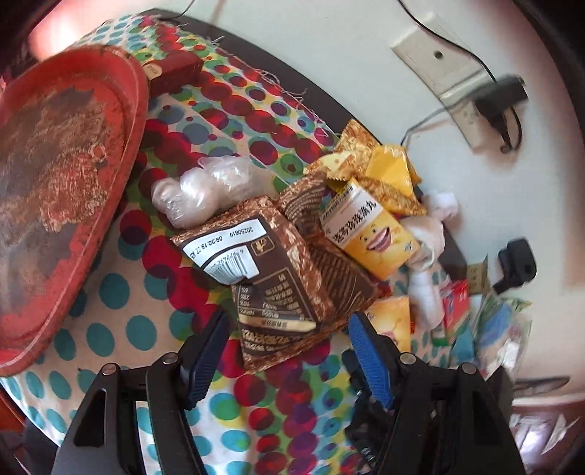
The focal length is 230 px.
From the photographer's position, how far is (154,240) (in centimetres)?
13.8

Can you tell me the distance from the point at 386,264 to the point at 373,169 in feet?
0.287

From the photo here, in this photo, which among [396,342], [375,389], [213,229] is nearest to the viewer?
[375,389]

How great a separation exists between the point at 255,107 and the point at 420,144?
0.765ft

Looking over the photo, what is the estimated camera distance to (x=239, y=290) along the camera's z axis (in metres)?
0.136

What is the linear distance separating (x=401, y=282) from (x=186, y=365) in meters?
0.244

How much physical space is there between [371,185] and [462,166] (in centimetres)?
20.3

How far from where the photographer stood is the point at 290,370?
159 millimetres

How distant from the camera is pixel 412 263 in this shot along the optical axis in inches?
8.94

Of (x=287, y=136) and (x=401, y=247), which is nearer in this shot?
(x=401, y=247)

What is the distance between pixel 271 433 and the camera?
13.4cm

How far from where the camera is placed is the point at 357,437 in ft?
0.346

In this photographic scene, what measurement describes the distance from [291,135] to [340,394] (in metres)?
0.262

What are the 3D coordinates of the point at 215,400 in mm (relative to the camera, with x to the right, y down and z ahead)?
(-56, 118, 125)

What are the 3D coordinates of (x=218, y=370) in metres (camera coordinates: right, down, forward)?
(-0.053, 0.094, 0.134)

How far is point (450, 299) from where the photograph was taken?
0.245 metres

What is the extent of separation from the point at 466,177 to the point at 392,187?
0.204 meters

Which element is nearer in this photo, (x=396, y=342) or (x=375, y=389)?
(x=375, y=389)

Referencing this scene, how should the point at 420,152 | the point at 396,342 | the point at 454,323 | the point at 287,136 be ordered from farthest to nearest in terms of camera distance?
the point at 420,152 > the point at 454,323 > the point at 287,136 > the point at 396,342

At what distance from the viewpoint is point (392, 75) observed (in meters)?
0.212

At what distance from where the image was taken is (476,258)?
1.163 ft

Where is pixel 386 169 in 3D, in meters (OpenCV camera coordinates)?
(0.086, -0.063, 0.187)

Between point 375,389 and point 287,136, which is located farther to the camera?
point 287,136
